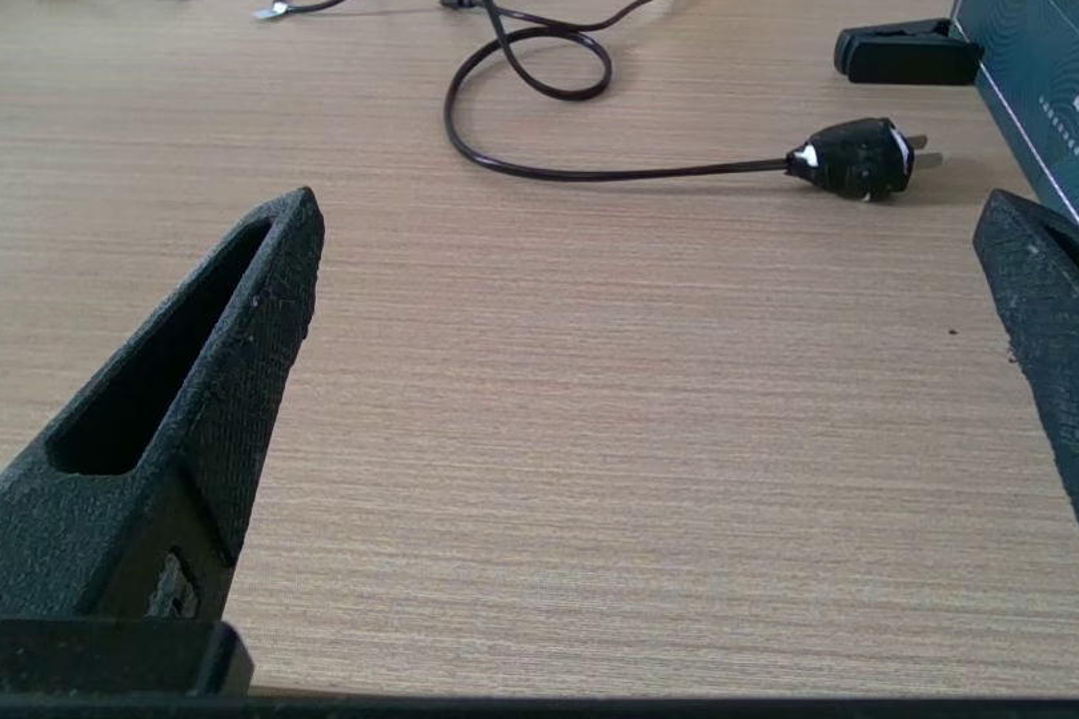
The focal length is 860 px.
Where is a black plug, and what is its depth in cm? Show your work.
Location: (861, 157)
Edge pixels: (863, 119), (863, 199)
Size in the image = 199 - 119 = 80 px
Actual size ≈ 2.8 cm
Distance from the camera = focal length · actual size / size in the image = 860 · 2.8 / 80 = 30.1 cm
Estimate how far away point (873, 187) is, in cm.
30.4
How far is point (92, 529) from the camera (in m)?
0.067
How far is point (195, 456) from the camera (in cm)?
7.8
